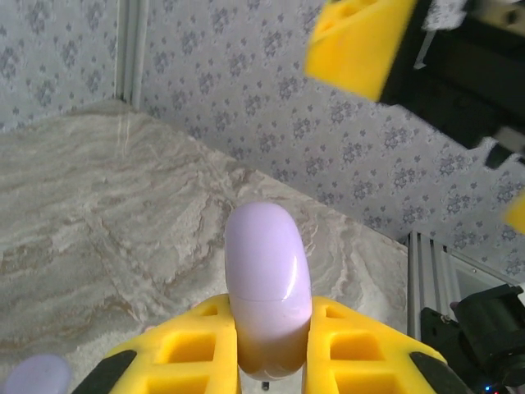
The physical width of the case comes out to 2 cm.
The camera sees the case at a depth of 7 cm.
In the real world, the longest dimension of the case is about 4 cm.
